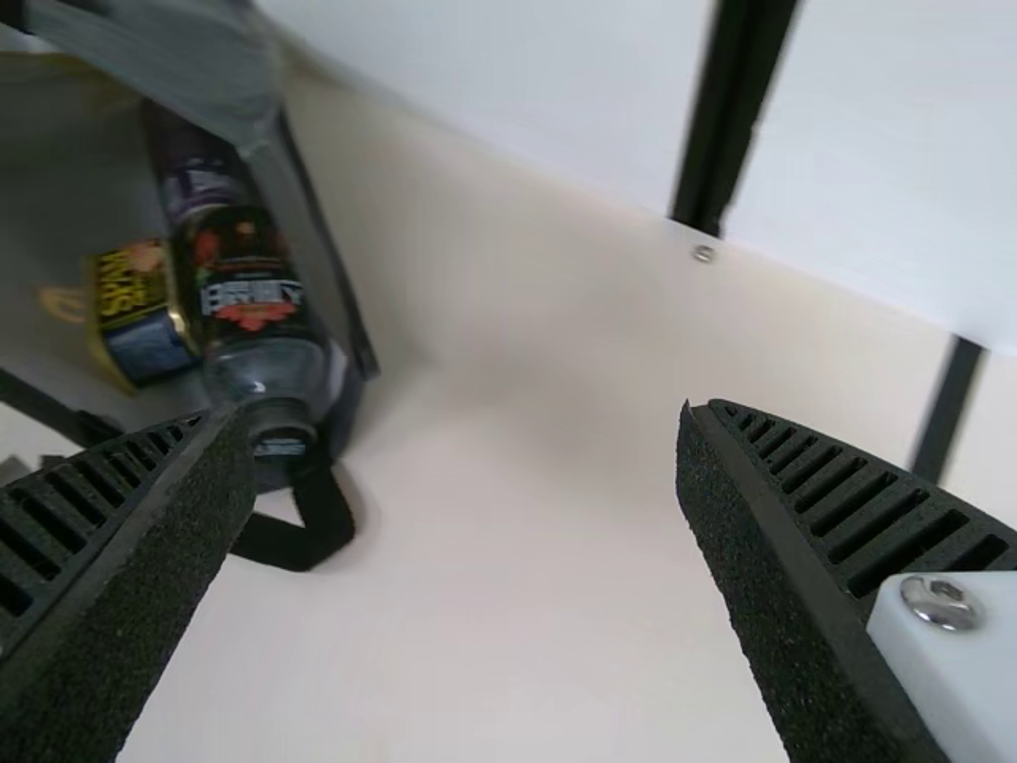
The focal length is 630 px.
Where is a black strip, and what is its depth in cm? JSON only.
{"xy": [750, 27], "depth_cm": 31.3}
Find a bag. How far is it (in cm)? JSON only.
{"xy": [80, 197], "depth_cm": 47.6}
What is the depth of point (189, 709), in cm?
30.2
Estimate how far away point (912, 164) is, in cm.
31.9
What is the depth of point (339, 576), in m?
0.33
